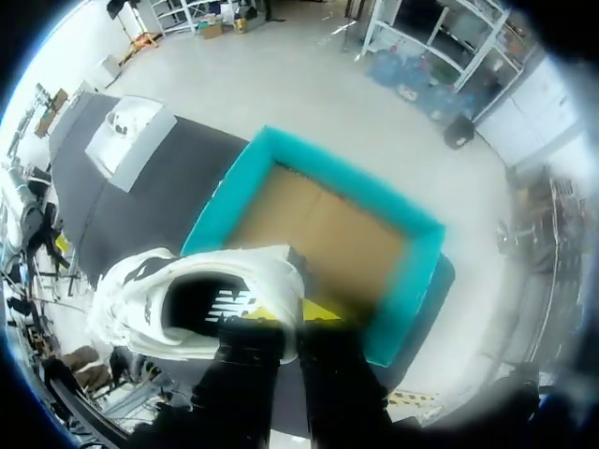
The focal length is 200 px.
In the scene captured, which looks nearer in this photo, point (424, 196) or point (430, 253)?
point (430, 253)

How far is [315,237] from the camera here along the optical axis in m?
0.45

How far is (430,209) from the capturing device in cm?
125.7

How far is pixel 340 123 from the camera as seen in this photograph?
140.7cm

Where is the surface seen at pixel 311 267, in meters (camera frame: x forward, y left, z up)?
(0.431, -0.039, -0.089)

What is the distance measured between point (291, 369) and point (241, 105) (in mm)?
1849

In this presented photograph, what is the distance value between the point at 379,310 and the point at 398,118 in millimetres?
1734

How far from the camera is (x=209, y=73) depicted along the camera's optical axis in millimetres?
1610

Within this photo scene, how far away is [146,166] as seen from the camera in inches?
19.39

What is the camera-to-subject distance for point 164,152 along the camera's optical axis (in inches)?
19.67

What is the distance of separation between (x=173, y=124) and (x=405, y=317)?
2.708 feet

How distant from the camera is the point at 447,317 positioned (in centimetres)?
106.6

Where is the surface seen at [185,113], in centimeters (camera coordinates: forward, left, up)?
(149.6, 105.5, 111.1)

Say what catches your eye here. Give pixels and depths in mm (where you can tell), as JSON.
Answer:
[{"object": "shoebox", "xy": [308, 178], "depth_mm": 459}, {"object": "sneaker", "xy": [200, 304]}]

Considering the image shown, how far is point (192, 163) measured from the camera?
48.8 centimetres

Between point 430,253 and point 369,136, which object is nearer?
point 430,253

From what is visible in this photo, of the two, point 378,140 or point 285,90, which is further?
point 285,90

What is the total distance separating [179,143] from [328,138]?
1.15 meters
